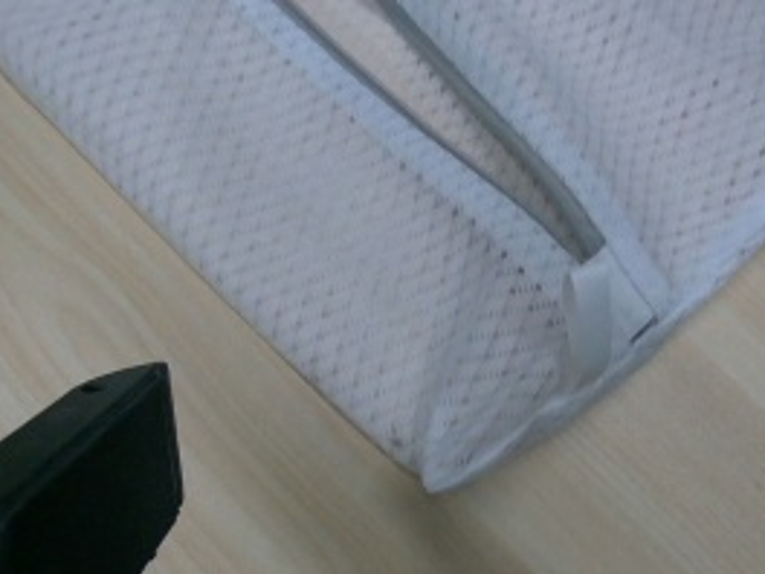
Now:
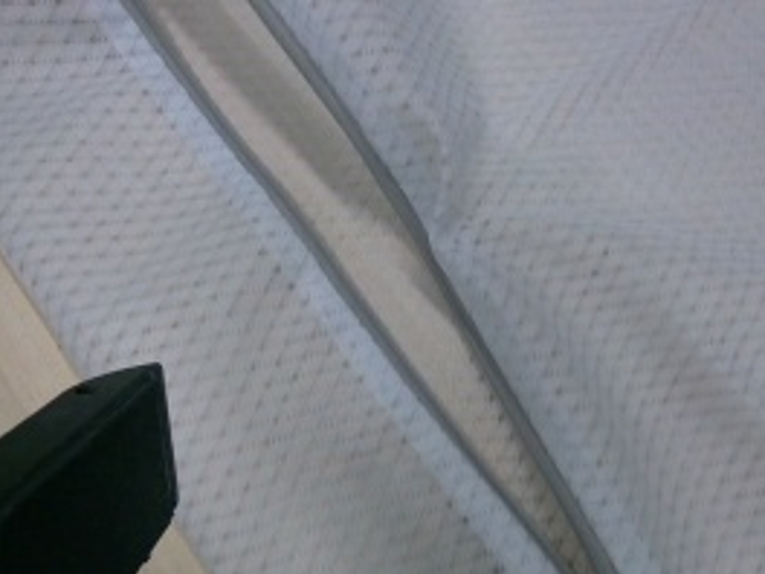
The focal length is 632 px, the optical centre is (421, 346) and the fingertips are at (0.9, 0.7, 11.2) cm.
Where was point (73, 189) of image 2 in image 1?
out of view
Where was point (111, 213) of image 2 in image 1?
out of view
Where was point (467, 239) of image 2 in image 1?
out of view
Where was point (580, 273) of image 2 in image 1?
out of view
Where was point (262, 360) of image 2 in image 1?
[206, 64]
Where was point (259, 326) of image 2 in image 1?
[197, 31]
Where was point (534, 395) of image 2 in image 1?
[467, 59]
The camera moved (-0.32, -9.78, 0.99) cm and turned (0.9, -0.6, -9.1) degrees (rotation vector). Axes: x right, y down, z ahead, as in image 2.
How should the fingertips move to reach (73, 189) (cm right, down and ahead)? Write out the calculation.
Match in image 1: out of view, so can't triangulate
Depth by eye ≈ 19.8 cm
Right of the camera = (x - centre x) · depth / focal length = (73 - 421) · 19.8 / 632 = -10.9 cm
Down from the camera = (y - centre y) · depth / focal length = (189 - 346) · 19.8 / 632 = -4.9 cm
Offset = (right, down, depth) - fingertips = (-10.9, -4.9, 19.8) - (0.9, 0.7, 11.2) = (-11.8, -5.6, 8.6) cm
If I closed now, would that point be between the fingertips? no
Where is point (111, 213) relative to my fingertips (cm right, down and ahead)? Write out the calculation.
Match in image 1: out of view, so can't triangulate
Depth by eye ≈ 19.7 cm
Right of the camera = (x - centre x) · depth / focal length = (111 - 421) · 19.7 / 632 = -9.7 cm
Down from the camera = (y - centre y) · depth / focal length = (213 - 346) · 19.7 / 632 = -4.1 cm
Offset = (right, down, depth) - fingertips = (-9.7, -4.1, 19.7) - (0.9, 0.7, 11.2) = (-10.6, -4.8, 8.5) cm
If I closed now, would that point be between the fingertips? no
